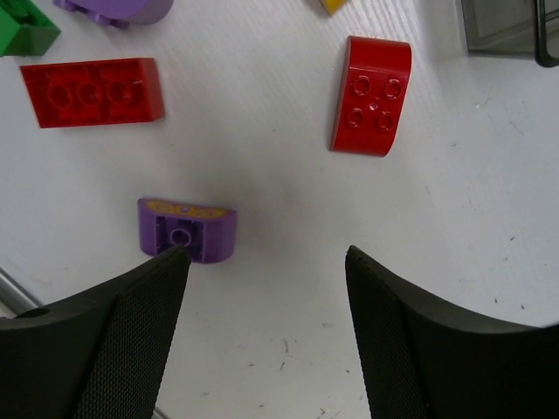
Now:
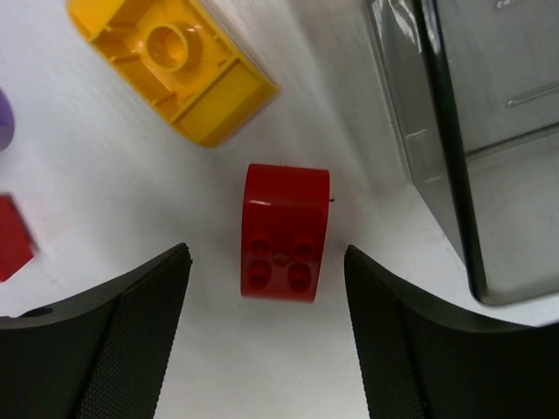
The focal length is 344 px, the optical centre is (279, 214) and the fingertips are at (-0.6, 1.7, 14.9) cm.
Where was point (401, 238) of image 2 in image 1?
[454, 105]
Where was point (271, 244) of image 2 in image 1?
[366, 95]
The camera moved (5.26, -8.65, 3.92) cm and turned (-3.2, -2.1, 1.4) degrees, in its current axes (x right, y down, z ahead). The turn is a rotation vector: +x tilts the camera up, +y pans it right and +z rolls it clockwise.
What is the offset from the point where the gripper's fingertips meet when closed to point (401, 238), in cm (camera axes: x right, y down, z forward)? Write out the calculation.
Same point in image 1: (454, 105)
Lens distortion: small
With the camera's turn undone = (454, 105) rotated by (3.2, 2.1, -1.4) degrees = (471, 76)
Parallax in y = 76 - 238 = -162 px
Pixels from centre = 76 - 214 = -138 px
Depth = (focal length * move down - pixels from centre * move ahead) / parallax = (344 * (-8.65) - (-138) * 3.92) / (-162) = (-2975.6 - (-540.96)) / (-162) = -2434.64 / (-162) = 15.0 cm
Right of the camera = (x - centre x) * depth / focal length = (401 - 279) * 15.0 / 344 = 5.3 cm
Down from the camera = (y - centre y) * depth / focal length = (238 - 214) * 15.0 / 344 = 1.0 cm
From the fingertips = (right, down, depth) - fingertips = (5.3, 1.0, 15.0) - (-0.6, 1.7, 14.9) = (5.9, -0.7, 0.1) cm
Between the fingers? no
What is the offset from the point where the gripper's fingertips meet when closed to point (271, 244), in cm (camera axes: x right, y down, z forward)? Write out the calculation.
Same point in image 1: (366, 95)
Lens distortion: small
With the camera's turn undone = (366, 95) rotated by (3.2, 2.1, -1.4) degrees = (378, 69)
Parallax in y = 69 - 244 = -175 px
Pixels from centre = 69 - 214 = -145 px
Depth = (focal length * move down - pixels from centre * move ahead) / parallax = (344 * (-8.65) - (-145) * 3.92) / (-175) = (-2975.6 - (-568.4)) / (-175) = -2407.2 / (-175) = 13.8 cm
Right of the camera = (x - centre x) * depth / focal length = (271 - 279) * 13.8 / 344 = -0.3 cm
Down from the camera = (y - centre y) * depth / focal length = (244 - 214) * 13.8 / 344 = 1.2 cm
From the fingertips = (right, down, depth) - fingertips = (-0.3, 1.2, 13.8) - (-0.6, 1.7, 14.9) = (0.3, -0.5, -1.1) cm
Between the fingers? maybe
